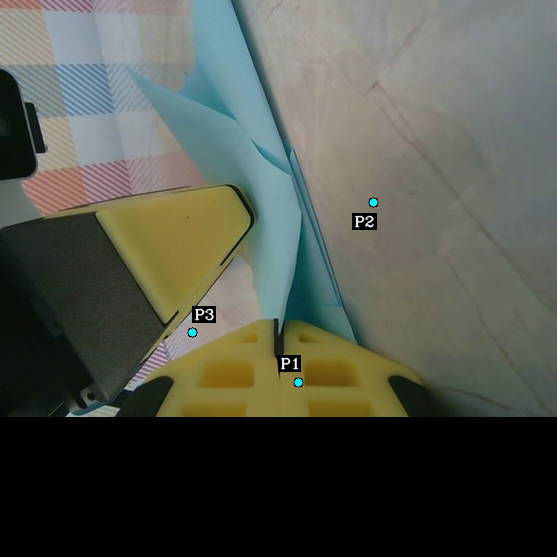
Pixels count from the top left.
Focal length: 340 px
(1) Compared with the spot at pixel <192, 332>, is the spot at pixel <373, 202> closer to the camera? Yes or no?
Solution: Yes
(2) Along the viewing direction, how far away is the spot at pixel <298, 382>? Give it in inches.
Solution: Around 2.4 inches
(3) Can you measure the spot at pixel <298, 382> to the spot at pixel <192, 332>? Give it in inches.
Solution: Around 10.8 inches
